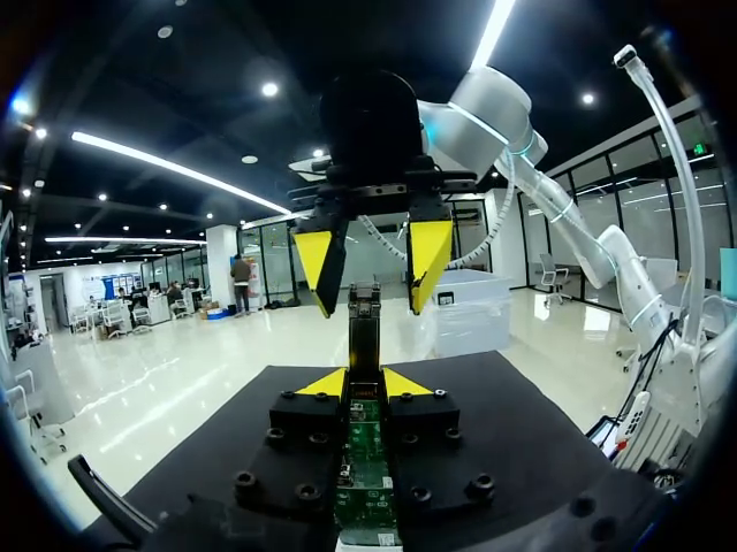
Measured from the camera, pixel (237, 363) sits behind the optical module at (365, 332) by 2.37 meters.
Measured from the camera, pixel (241, 415) sits behind pixel (312, 401) by 0.32 meters.
Measured from the camera, pixel (229, 148) sits behind pixel (511, 391) by 2.07 meters.
Looking through the camera, pixel (553, 324) is about 2.68 meters away.
From where the picture was taken, pixel (236, 160) is about 2.83 meters away.
The optical module at (365, 332) lies at a distance from pixel (553, 324) of about 3.68 meters.
